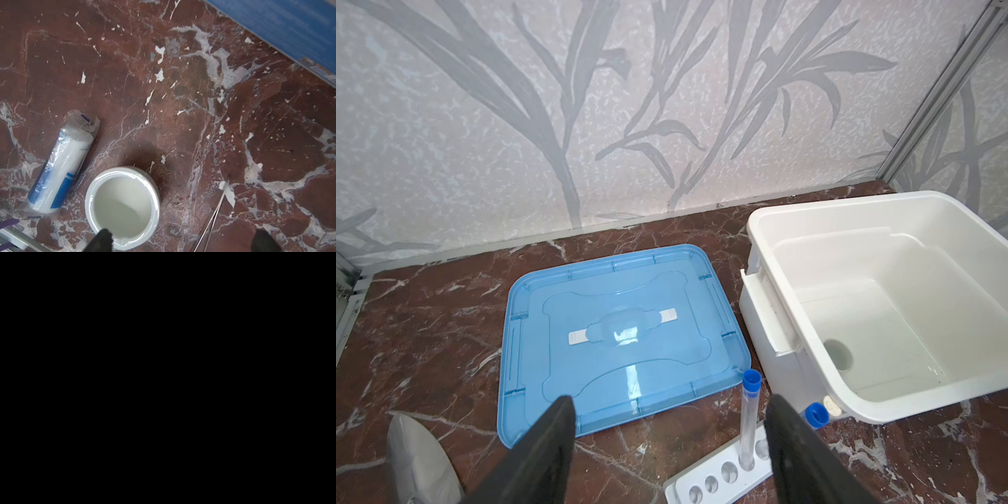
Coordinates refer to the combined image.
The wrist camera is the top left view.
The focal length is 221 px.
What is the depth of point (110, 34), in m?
0.233
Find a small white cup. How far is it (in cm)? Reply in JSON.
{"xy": [121, 206], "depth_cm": 22.9}
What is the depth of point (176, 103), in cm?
22.9
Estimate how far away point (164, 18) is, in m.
0.227
